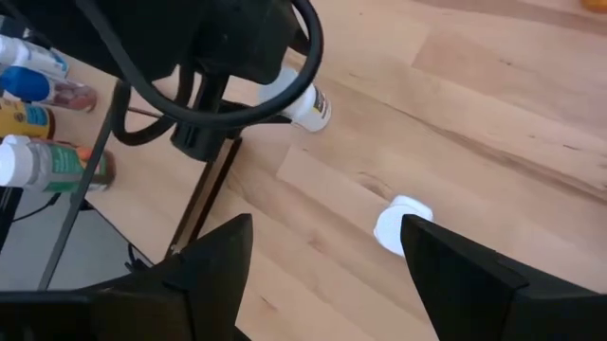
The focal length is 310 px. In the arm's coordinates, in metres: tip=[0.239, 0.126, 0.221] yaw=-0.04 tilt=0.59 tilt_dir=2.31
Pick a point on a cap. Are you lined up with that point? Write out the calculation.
Cap: at (15, 152)
Where the gripper would land: (399, 203)
Offset right in the image ≈ -0.405 m
Offset up in the image ≈ 0.054 m
Image right, in the arm's axes = (cos(yaw), sin(yaw)) = (cos(-0.04), sin(-0.04)) = (0.999, -0.040)
Image up, in the arm's axes = (-sin(yaw), cos(yaw)) = (0.040, 0.999)
Move = offset right × image right + offset up × image up = -0.405 × (0.999, -0.040) + 0.054 × (0.040, 0.999) = (-0.402, 0.070) m
New position = tip + move = (0.239, 0.126) + (-0.402, 0.070) = (-0.163, 0.196) m
Distance to move = √((-0.402)² + 0.070²) = 0.408 m
Lined up (within 0.02 m)? 0.408 ≥ 0.02, so no
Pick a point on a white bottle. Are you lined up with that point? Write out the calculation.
White bottle: at (308, 112)
Where the gripper would land: (399, 203)
Offset right in the image ≈ -0.088 m
Offset up in the image ≈ 0.091 m
Image right, in the arm's axes = (cos(yaw), sin(yaw)) = (cos(-0.04), sin(-0.04)) = (0.999, -0.040)
Image up, in the arm's axes = (-sin(yaw), cos(yaw)) = (0.040, 0.999)
Move = offset right × image right + offset up × image up = -0.088 × (0.999, -0.040) + 0.091 × (0.040, 0.999) = (-0.084, 0.094) m
New position = tip + move = (0.239, 0.126) + (-0.084, 0.094) = (0.155, 0.220) m
Distance to move = √((-0.084)² + 0.094²) = 0.126 m
Lined up (within 0.02 m)? 0.126 ≥ 0.02, so no
